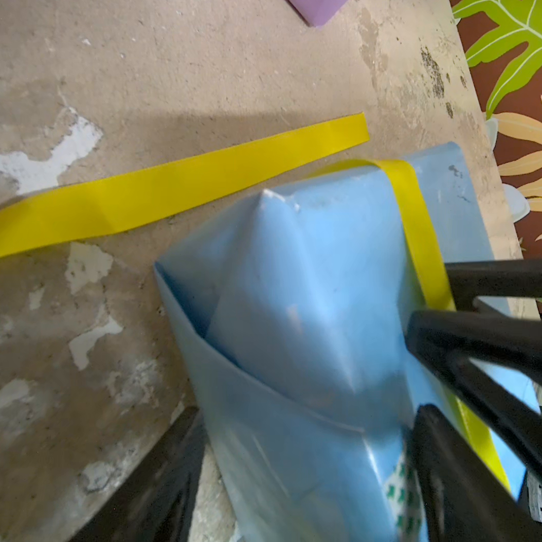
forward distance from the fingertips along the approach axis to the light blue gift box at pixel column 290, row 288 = 0.6 centimetres
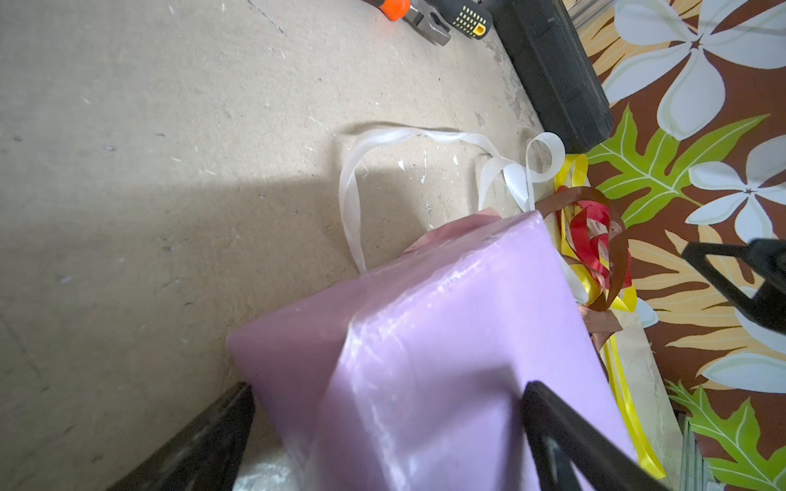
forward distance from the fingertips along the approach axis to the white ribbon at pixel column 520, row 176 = 26.5 centimetres
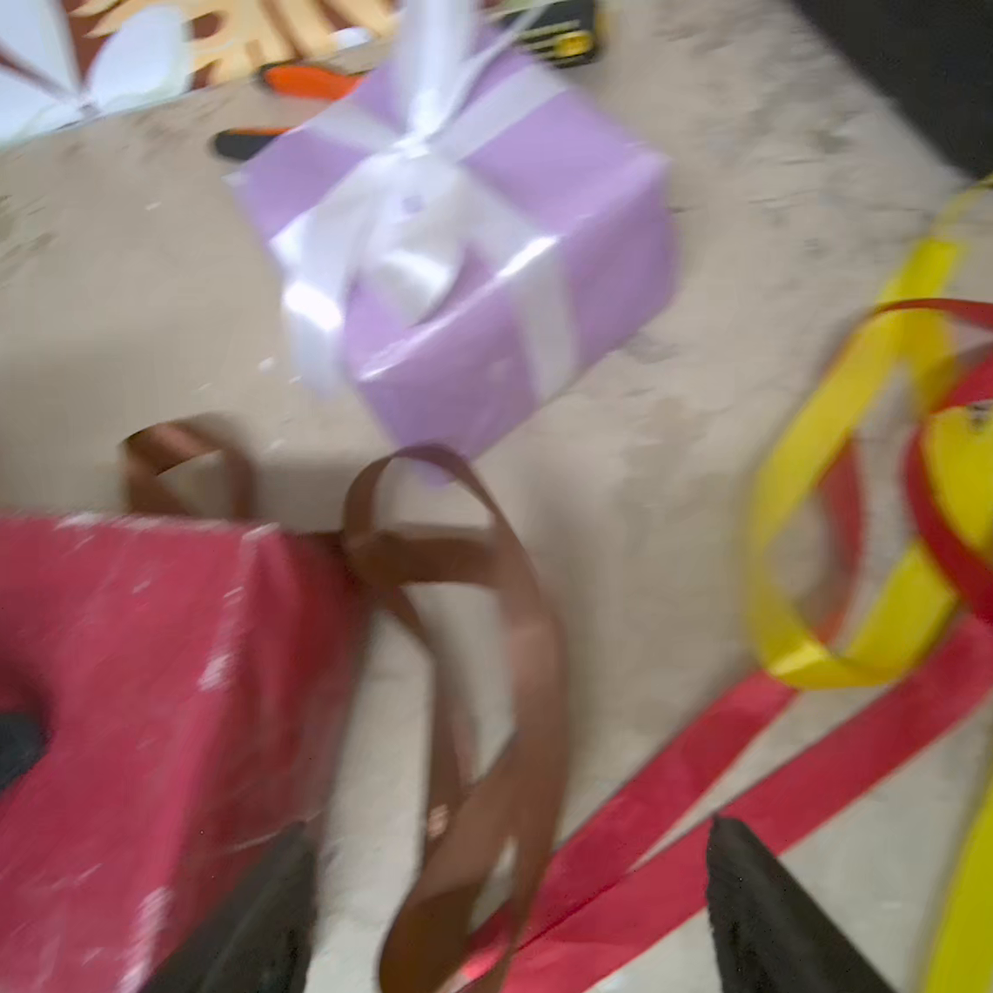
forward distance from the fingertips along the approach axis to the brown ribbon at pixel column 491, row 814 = 8.3 centimetres
